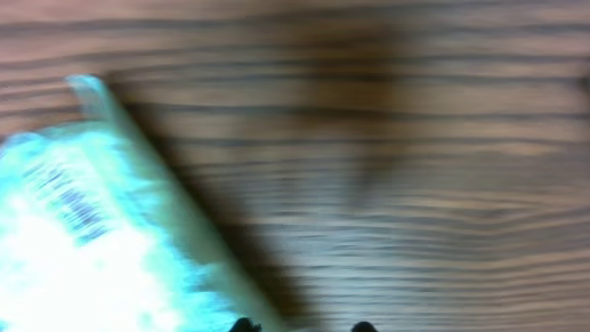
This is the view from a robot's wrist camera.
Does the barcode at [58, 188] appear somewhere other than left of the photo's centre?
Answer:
No.
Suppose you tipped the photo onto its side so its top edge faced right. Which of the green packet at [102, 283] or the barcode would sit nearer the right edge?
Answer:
The barcode.
